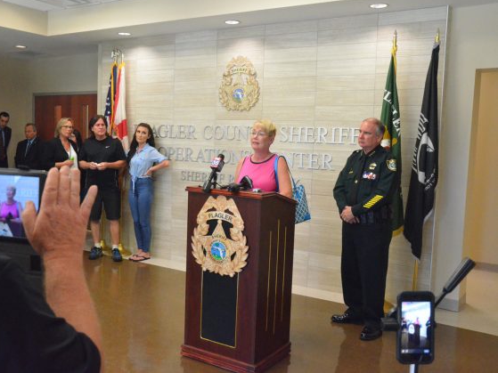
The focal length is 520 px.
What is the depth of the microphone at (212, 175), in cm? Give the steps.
Edge pixels: (222, 153), (207, 192)
Real size parallel to the image plane ≈ 26.0 cm
Size in the image = √((222 − 207)² + (192 − 153)²) = 42 px
Depth = focal length × real size / size in the image = 520 × 26.0 / 42 = 321.9 cm
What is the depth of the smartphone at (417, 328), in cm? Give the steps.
Edge pixels: (415, 291), (415, 365)
Real size parallel to the image plane ≈ 17.2 cm
Size in the image = 365 − 291 = 74 px
Depth = focal length × real size / size in the image = 520 × 17.2 / 74 = 120.9 cm
